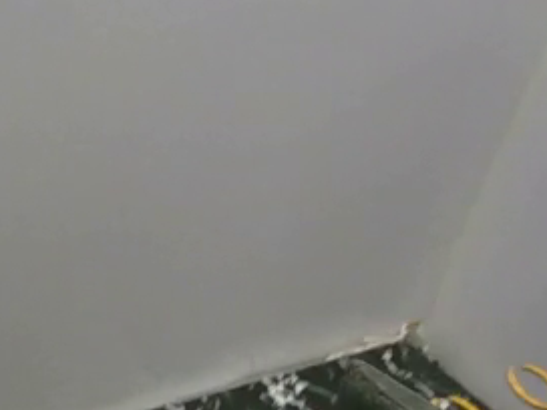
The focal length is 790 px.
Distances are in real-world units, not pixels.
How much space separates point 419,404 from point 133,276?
68.7 centimetres

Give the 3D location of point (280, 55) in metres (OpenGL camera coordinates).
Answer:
(0.004, 0.143, -0.784)

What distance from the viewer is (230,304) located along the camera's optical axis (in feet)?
2.935

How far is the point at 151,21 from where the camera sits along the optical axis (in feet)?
2.223

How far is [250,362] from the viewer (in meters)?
0.957

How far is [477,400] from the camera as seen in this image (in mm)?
1035

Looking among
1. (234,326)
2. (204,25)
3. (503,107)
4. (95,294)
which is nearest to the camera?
(204,25)

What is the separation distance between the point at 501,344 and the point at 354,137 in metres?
0.367

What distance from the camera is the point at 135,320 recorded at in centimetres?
81.3

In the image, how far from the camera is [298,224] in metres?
0.909

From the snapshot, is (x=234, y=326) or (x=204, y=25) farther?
(x=234, y=326)

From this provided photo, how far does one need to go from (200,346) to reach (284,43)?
348 mm

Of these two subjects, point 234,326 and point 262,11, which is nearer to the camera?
point 262,11

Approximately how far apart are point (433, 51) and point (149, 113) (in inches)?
14.03

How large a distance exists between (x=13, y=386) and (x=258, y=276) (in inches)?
11.96

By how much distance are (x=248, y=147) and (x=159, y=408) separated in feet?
0.989

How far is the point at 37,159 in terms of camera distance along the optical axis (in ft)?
2.171

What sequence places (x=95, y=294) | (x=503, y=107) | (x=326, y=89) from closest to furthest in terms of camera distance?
(x=95, y=294)
(x=326, y=89)
(x=503, y=107)

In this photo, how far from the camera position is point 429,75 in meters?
0.931

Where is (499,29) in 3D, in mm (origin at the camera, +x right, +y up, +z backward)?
(253, 198, -965)

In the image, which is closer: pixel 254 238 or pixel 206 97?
pixel 206 97

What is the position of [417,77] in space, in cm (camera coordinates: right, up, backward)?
(15.5, 13.9, -92.1)

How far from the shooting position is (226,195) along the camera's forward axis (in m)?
0.820
